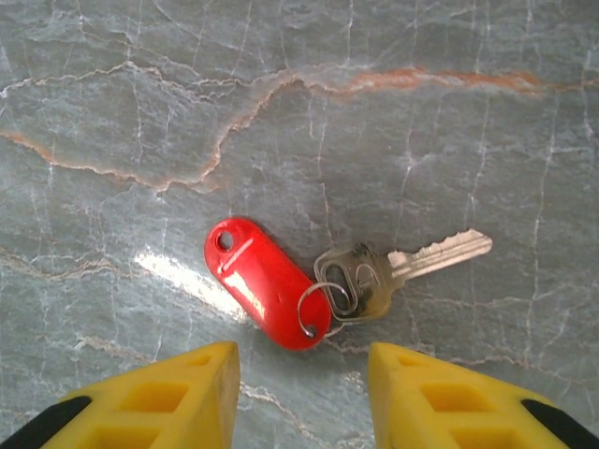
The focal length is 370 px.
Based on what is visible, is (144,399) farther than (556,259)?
No

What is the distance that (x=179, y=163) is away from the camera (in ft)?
0.392

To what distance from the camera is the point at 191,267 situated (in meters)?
0.122

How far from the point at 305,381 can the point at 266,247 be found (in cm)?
4.6

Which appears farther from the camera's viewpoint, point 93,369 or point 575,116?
point 93,369

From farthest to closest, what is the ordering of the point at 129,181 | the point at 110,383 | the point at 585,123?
the point at 129,181 > the point at 585,123 > the point at 110,383

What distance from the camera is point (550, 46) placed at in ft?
0.335

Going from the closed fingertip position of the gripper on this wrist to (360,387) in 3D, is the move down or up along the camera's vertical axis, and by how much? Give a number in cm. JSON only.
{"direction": "down", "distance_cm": 1.8}

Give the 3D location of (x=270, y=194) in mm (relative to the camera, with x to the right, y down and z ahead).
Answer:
(-10, -9, 116)

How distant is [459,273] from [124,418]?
0.093 meters

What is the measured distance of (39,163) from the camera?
12.6cm

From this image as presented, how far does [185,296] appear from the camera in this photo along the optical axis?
0.122 meters

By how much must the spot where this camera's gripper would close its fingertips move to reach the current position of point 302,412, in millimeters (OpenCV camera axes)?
(-1, 27, 26)

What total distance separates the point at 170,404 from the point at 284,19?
10.8 centimetres

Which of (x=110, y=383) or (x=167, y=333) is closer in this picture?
(x=110, y=383)

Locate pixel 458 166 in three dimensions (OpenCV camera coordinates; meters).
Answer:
(0.046, -0.016, 0.108)

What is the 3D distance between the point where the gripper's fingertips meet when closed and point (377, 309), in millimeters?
30

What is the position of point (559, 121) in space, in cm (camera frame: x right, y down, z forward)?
(7.3, -2.9, 10.3)

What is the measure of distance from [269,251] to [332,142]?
0.039 metres

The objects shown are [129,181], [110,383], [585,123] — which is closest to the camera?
[110,383]

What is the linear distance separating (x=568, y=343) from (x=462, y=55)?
9.0cm

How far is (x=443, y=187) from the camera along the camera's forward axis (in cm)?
10.8

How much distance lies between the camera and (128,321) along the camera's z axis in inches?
4.96

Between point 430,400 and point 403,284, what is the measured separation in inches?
1.72

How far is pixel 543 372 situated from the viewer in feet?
0.354

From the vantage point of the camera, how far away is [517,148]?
0.105 meters

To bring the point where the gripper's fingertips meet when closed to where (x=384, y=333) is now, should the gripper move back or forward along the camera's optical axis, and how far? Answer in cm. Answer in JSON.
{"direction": "forward", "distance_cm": 2.1}
